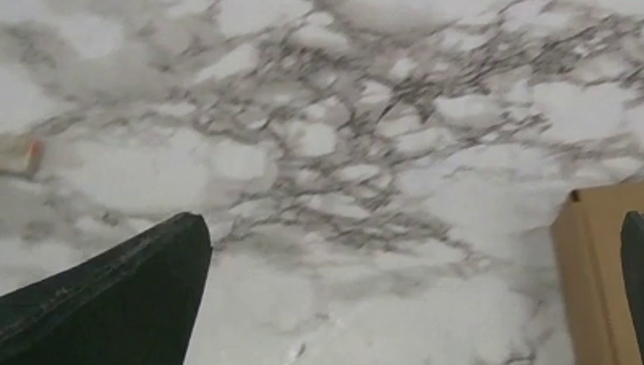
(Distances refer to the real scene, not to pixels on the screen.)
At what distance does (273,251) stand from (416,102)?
11.9 centimetres

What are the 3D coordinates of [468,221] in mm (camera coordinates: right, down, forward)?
(82, 21, 382)

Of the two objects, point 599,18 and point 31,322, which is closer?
point 31,322

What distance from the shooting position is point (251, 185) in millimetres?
402

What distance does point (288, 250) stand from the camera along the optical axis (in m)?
0.387

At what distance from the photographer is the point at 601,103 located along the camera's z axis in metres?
0.397

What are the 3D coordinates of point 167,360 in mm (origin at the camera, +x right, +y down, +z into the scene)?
(-27, 33, 137)

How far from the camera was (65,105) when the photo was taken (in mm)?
430

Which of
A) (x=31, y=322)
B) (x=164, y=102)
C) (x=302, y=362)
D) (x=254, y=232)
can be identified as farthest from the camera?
(x=164, y=102)

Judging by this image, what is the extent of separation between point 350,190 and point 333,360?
0.092 m

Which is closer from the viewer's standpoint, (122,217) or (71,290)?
(71,290)

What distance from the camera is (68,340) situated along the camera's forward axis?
102 millimetres

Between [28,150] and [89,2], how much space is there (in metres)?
0.104

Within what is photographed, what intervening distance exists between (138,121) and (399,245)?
0.546 feet

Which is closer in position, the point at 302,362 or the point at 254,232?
the point at 302,362

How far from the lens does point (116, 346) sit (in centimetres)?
11.6

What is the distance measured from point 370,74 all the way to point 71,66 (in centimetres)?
17.6

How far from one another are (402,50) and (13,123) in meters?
0.227

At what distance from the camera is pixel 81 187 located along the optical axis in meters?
0.412

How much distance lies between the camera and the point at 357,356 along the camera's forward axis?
0.365m

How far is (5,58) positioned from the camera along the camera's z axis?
0.445 m

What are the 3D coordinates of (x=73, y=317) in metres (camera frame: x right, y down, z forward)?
(-0.033, 0.018, 0.102)

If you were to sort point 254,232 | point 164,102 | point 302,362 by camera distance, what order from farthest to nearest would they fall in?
point 164,102 > point 254,232 > point 302,362
